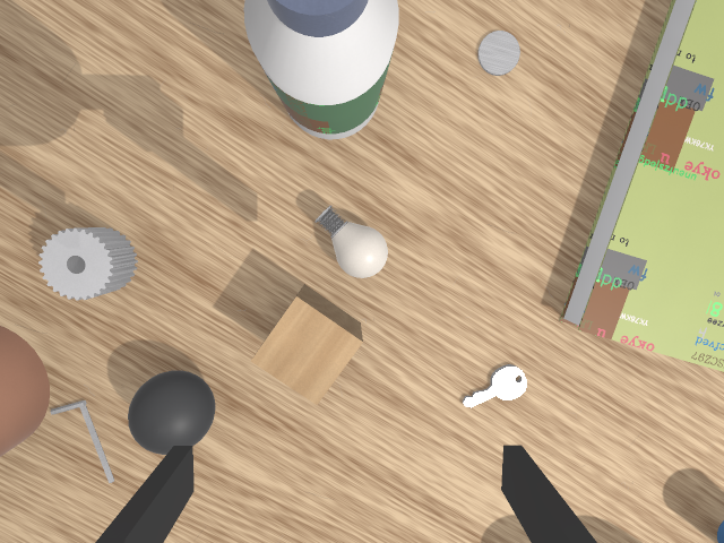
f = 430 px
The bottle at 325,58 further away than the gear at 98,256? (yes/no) No
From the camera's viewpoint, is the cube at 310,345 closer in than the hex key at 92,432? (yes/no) Yes
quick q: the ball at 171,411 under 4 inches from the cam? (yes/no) No
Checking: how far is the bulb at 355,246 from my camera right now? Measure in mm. About 202 millimetres
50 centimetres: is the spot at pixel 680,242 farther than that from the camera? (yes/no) No
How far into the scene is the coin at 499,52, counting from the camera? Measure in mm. About 216 millimetres
